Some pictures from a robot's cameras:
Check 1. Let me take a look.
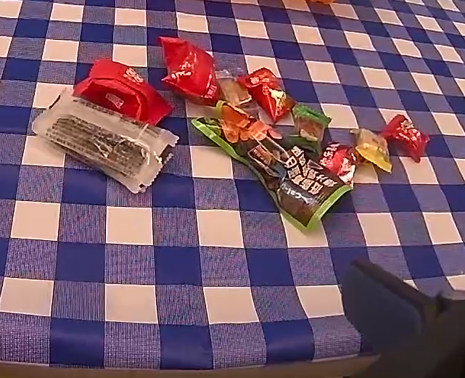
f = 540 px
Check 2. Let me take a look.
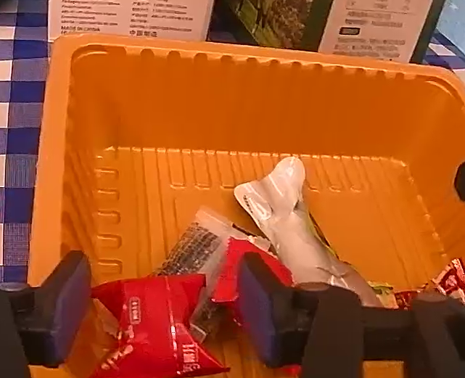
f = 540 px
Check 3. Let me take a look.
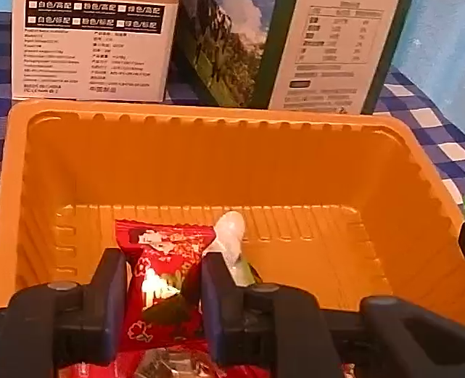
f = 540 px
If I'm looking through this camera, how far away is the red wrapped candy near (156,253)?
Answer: roughly 5.9 inches
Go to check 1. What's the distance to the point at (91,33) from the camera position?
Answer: roughly 16.9 inches
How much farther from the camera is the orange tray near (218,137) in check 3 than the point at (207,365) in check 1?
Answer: 2.7 inches
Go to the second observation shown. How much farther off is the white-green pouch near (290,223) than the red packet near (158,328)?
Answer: roughly 3.4 inches
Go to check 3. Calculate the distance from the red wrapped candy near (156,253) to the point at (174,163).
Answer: roughly 7.8 inches
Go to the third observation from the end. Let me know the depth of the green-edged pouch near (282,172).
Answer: roughly 13.9 inches
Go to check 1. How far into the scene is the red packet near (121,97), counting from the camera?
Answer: roughly 14.3 inches
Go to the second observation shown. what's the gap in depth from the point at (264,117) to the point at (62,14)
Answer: roughly 2.3 inches
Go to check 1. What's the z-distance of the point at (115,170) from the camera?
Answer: roughly 13.0 inches
